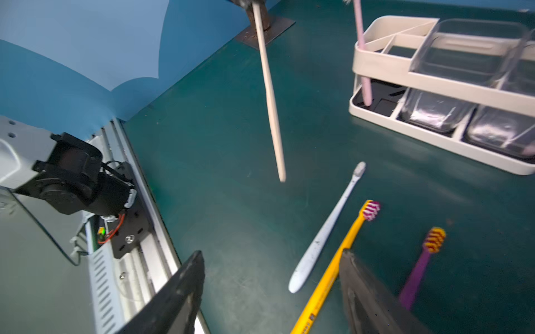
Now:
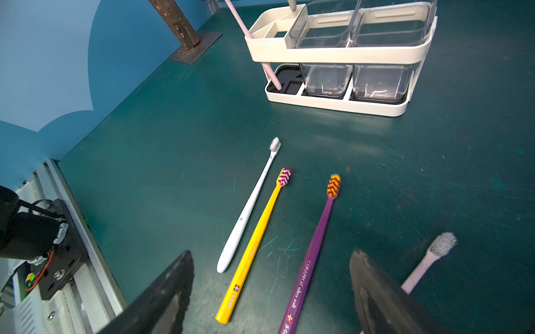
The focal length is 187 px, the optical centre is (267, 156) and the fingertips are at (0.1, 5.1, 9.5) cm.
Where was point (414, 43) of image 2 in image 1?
out of view
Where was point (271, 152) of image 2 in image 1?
[352, 176]
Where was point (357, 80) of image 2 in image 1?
[476, 119]
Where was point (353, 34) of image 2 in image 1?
[510, 74]
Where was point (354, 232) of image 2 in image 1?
[454, 300]
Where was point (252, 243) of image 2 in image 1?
[330, 274]
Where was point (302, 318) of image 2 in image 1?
out of view
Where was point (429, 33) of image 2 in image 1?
out of view
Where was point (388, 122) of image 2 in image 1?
[508, 179]
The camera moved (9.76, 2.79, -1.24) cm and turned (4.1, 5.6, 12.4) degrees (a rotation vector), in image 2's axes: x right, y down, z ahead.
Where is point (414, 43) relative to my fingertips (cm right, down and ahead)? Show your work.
In image 1: out of view, so can't triangulate
Depth by eye ≈ 19.6 cm
Right of the camera ≈ 15.4 cm
Down from the camera ≈ -11.0 cm
From the fingertips = (right, down, depth) - fingertips = (15.4, -11.0, 19.6) - (0.1, 5.1, 9.5) = (15.3, -16.1, 10.1) cm
Would closing now pinch that exact spot? no
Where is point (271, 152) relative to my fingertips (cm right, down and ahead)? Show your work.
In image 1: (352, 176)
Lens distortion: small
Corrected for the turn = (352, 176) rotated by (-4.1, -5.6, -12.4) degrees = (335, 172)
Disparity in x = 335 - 271 = 64 px
Pixels from centre = 335 - 267 = 68 px
Depth = (focal length × move right - pixels from centre × move ahead) / disparity = (187 × 9.76 - 68 × (-1.24)) / 64 = (1825.12 - (-84.32)) / 64 = 1909.44 / 64 = 29.8 cm
Right of the camera ≈ 0.5 cm
Down from the camera ≈ -0.5 cm
From the fingertips = (right, down, depth) - fingertips = (0.5, -0.5, 29.8) - (0.1, 5.1, 9.5) = (0.4, -5.6, 20.3) cm
Would closing now pinch that exact spot? no
